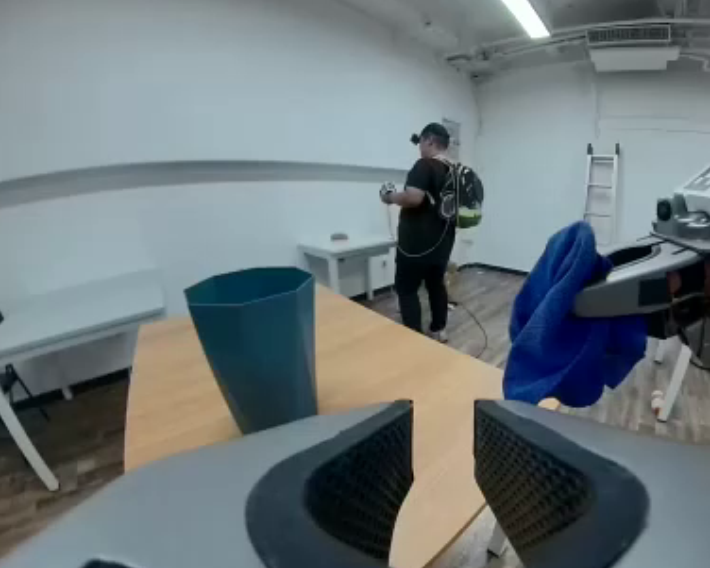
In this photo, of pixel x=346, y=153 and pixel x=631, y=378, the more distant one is pixel x=346, y=153.
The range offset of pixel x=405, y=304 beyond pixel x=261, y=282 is 1.46 m.
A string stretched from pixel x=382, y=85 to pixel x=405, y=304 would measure 2.41 m.
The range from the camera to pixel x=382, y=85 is 2.75 m.
